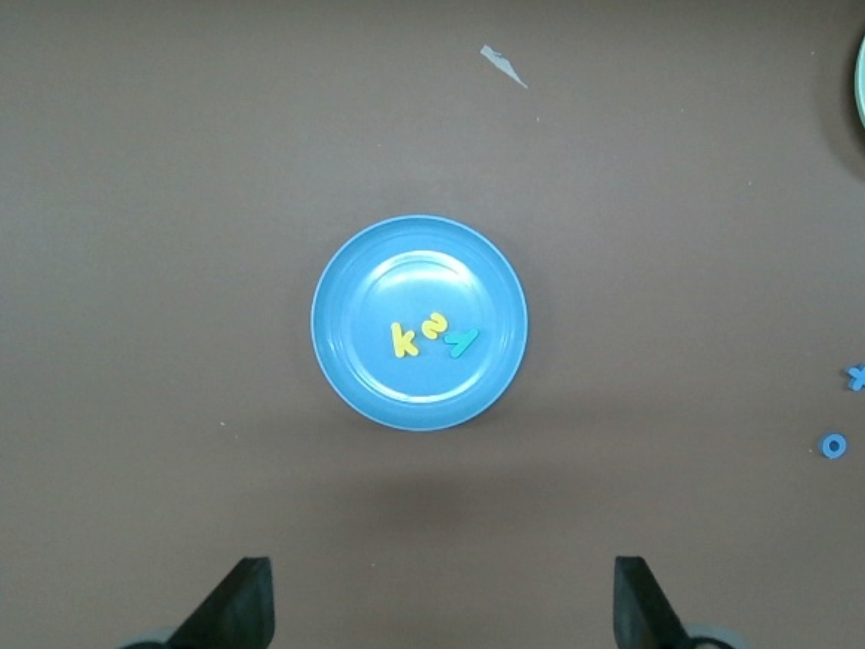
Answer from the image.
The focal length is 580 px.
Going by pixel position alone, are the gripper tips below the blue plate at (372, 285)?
Yes
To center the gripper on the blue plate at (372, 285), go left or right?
Left
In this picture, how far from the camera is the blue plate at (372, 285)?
About 53.9 centimeters
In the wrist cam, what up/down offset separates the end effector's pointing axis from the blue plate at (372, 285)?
Up by 9.0 centimeters
